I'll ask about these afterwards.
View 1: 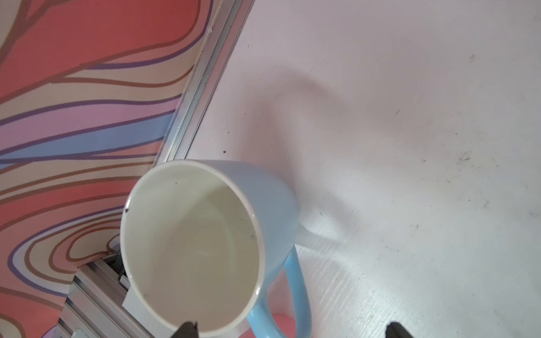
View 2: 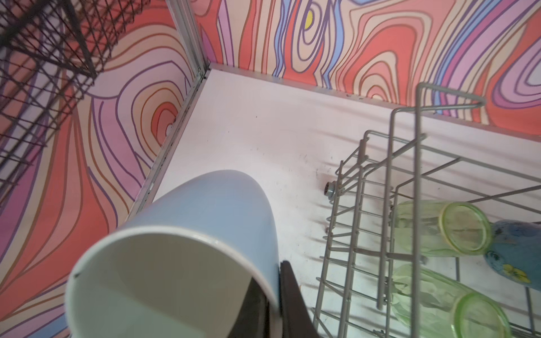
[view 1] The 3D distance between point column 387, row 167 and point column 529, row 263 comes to 10.9 cm.
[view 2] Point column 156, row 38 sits 37.3 cm from the camera.
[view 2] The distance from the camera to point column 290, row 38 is 42.7 cm.
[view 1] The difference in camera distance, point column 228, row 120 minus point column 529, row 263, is 7.8 cm.
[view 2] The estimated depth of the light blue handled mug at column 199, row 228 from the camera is 6.4 cm.
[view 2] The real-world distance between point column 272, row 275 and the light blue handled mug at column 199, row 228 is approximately 3.4 cm.
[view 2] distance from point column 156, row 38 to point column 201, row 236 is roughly 45.3 cm
